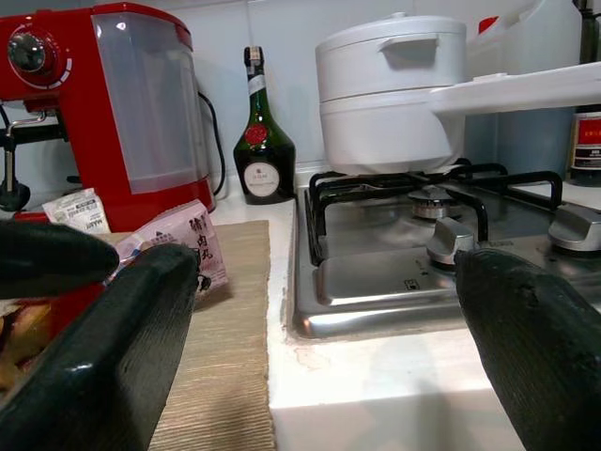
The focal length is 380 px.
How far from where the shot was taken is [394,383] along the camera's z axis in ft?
0.512

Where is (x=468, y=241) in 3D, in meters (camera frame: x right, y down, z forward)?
(0.096, 0.012, 0.216)

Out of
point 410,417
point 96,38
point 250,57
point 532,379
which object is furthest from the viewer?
point 250,57

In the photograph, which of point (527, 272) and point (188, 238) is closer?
point (527, 272)

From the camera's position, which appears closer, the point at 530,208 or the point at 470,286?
the point at 470,286

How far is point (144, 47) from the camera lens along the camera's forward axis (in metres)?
0.456

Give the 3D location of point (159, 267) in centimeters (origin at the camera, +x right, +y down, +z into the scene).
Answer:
(-2.8, 0.9, 7.7)

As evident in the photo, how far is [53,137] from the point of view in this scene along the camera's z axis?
516mm

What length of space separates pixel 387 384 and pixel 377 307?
0.048 m

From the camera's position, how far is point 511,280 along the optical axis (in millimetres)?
76

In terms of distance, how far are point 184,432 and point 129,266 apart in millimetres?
103

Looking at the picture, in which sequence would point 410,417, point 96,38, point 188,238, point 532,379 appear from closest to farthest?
point 532,379 < point 410,417 < point 188,238 < point 96,38

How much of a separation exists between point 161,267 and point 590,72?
356mm

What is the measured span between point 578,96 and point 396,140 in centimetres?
16.9

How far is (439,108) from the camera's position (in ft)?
1.358

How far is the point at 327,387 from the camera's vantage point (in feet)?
0.521

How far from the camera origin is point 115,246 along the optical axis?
21.0 centimetres

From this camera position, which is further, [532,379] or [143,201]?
[143,201]

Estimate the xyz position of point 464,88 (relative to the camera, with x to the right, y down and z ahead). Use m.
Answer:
(0.171, -0.136, 0.393)

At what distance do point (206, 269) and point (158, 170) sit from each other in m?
0.278

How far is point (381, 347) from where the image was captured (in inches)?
7.01

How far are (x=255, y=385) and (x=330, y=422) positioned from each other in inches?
1.34

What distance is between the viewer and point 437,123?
0.421 metres
